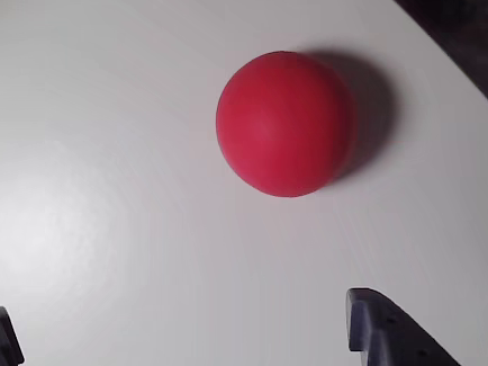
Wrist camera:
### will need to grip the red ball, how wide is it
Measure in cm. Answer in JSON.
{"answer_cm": 5.7}

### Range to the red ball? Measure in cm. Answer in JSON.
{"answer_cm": 23.0}

